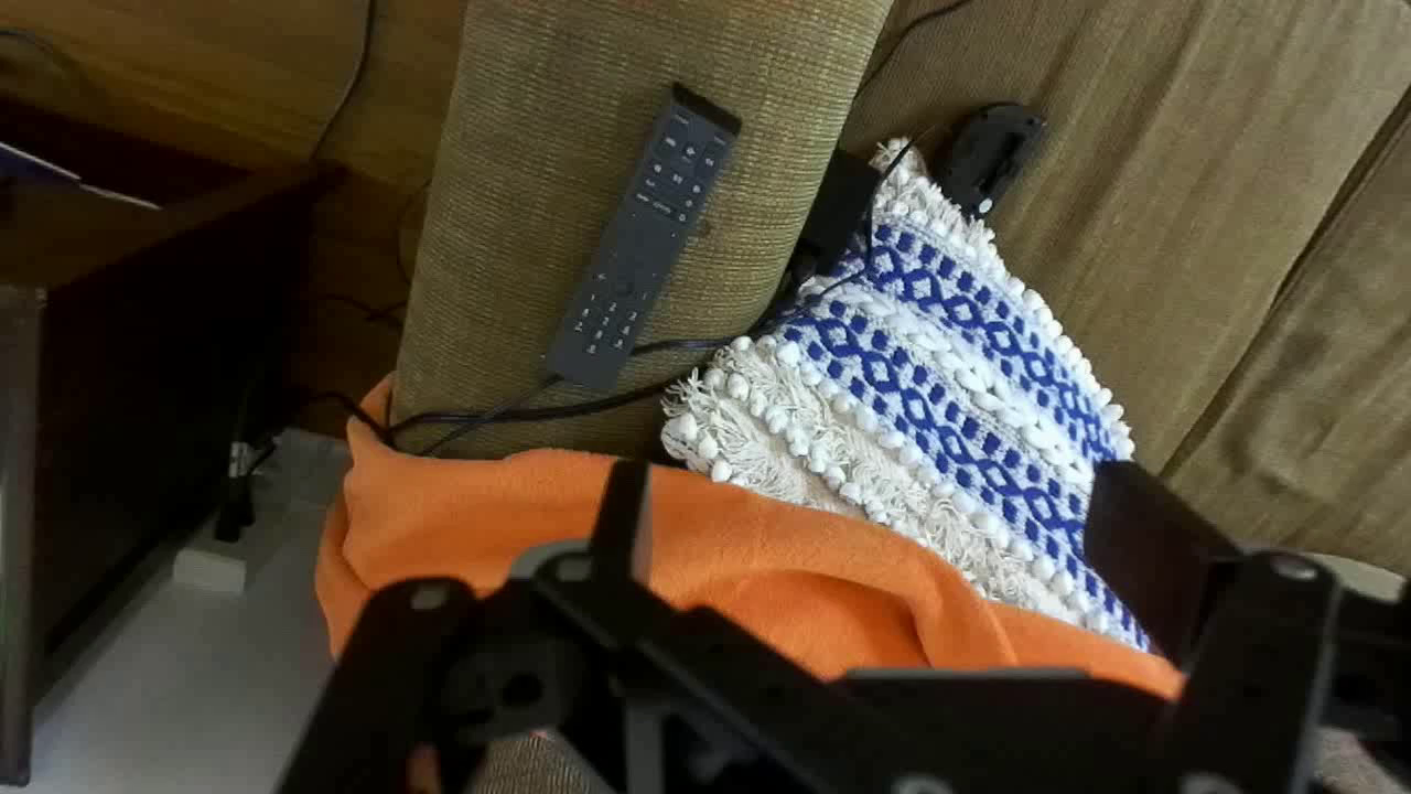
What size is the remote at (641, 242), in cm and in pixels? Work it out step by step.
Real size ≈ 18.0 cm
Opposite edges: (574, 382), (709, 103)
Size in the image = √((709 − 574)² + (382 − 103)²) = 310 px
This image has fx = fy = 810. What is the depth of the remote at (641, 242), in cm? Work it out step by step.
Depth = focal length × real size ÷ size in the image = 810 × 18.0 ÷ 310 = 47.0 cm
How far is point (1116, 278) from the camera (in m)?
0.799
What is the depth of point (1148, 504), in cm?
13.8
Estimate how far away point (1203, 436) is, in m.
0.906
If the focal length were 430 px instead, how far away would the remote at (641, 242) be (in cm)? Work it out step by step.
Depth = focal length × real size ÷ size in the image = 430 × 18.0 ÷ 310 = 25.0 cm
